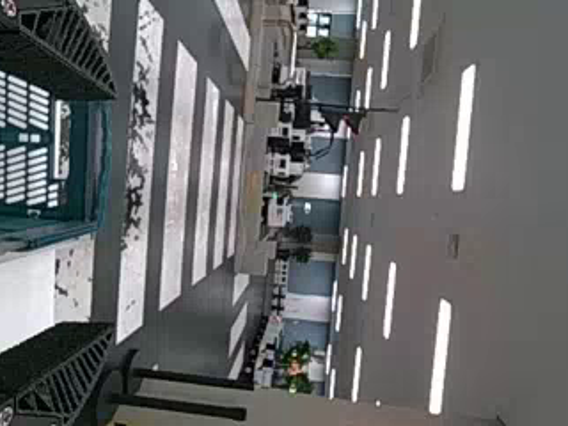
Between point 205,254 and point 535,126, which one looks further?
point 205,254

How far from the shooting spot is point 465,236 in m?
3.786

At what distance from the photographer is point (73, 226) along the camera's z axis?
15.12 inches

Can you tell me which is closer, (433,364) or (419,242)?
(433,364)

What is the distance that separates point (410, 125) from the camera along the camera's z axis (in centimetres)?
611.4

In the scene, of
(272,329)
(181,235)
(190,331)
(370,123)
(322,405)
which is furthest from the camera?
(272,329)

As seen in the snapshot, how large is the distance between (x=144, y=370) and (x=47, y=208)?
263.3 cm

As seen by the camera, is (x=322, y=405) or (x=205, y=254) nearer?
(x=322, y=405)

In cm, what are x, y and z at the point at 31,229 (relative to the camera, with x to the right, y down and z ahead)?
(-24.1, 1.6, 35.2)

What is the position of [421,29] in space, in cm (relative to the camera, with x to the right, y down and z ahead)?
(211.4, -284.1, 602.4)

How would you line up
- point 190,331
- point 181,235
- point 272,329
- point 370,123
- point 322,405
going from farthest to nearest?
point 272,329 → point 370,123 → point 190,331 → point 181,235 → point 322,405

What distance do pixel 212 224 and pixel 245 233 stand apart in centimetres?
232.5

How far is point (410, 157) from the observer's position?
5968 millimetres

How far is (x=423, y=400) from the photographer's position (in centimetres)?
451.0

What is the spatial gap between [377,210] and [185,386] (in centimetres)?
609.1

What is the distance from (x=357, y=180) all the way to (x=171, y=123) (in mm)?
8841

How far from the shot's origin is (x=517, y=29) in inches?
125.93

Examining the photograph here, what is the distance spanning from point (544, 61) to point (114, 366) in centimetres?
359.4

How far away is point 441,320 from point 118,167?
354.3 cm

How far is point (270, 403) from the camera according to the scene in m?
2.848

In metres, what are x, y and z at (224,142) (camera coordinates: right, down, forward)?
(-0.790, -0.928, 5.049)

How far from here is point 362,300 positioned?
28.781 feet

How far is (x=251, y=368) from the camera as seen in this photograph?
9050 millimetres
